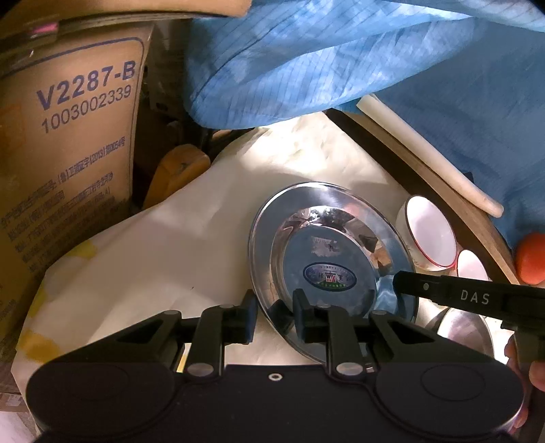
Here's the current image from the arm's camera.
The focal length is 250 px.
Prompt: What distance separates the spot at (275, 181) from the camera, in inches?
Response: 9.2 inches.

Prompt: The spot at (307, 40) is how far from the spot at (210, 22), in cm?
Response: 5.5 centimeters.

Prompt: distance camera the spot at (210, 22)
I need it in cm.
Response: 9.6 centimeters.

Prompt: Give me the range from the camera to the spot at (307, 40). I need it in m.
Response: 0.114 meters.

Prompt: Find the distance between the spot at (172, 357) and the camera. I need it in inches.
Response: 2.8 inches.

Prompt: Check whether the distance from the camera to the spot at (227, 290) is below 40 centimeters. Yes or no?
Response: Yes.

